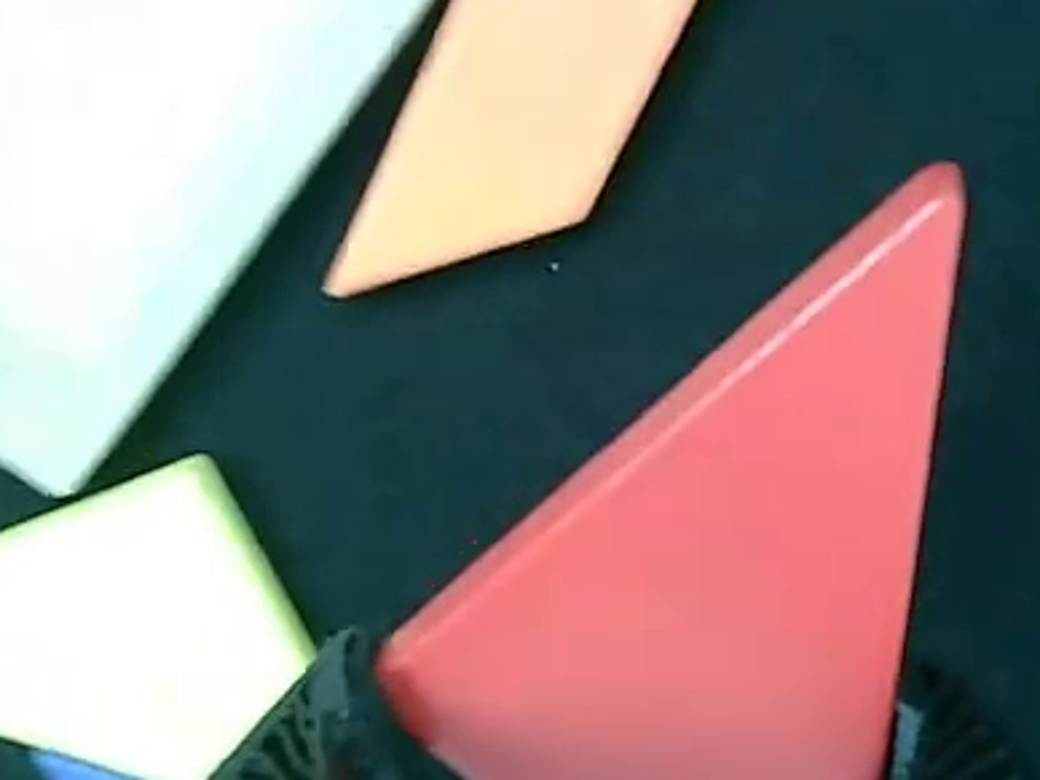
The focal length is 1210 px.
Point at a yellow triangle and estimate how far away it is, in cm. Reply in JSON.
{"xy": [121, 631], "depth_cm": 17.3}
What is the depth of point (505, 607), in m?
0.120
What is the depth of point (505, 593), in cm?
11.9
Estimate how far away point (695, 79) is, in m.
0.162
